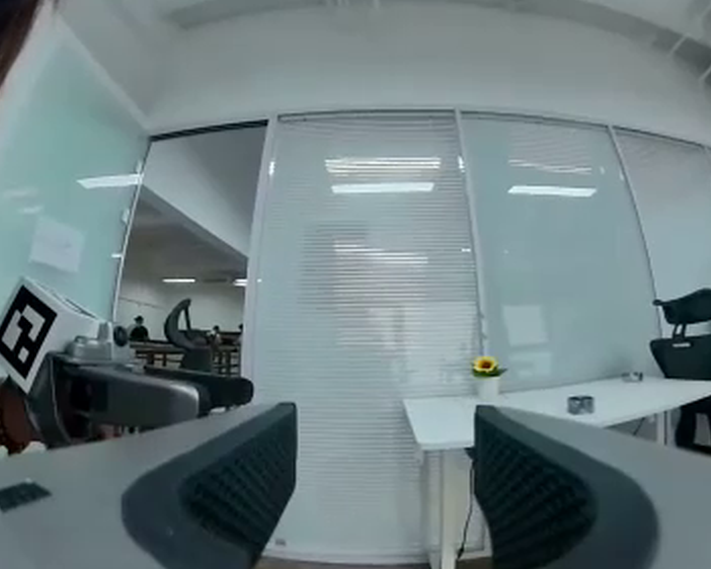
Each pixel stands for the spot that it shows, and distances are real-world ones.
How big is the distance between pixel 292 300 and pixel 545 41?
2.701 meters

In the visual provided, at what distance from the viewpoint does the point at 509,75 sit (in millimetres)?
1662

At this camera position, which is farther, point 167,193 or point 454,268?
point 167,193

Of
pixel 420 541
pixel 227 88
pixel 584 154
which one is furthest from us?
pixel 227 88

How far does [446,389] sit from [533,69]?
2221 millimetres

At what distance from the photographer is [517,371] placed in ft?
4.362

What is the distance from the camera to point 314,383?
1.396 m

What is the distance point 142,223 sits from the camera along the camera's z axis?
5.690 feet

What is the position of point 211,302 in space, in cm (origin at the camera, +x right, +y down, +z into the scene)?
(-77.8, 10.5, 158.9)

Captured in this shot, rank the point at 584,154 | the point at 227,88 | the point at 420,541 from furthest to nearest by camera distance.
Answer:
the point at 227,88, the point at 584,154, the point at 420,541

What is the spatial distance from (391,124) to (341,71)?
574 millimetres

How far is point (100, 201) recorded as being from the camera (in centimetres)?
145.4

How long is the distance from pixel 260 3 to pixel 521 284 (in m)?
2.902

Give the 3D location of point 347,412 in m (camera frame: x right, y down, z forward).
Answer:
(-0.042, 0.586, 1.358)

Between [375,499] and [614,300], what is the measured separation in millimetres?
1604

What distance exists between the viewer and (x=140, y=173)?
1.758 meters

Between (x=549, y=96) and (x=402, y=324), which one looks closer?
(x=402, y=324)

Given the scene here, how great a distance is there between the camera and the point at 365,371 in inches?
54.72

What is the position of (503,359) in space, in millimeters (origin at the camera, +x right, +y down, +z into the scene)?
(701, 369, 1347)

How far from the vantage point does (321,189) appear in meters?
1.594

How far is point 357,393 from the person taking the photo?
1371mm

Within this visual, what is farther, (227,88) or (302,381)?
(227,88)

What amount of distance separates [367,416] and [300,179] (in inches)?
49.79
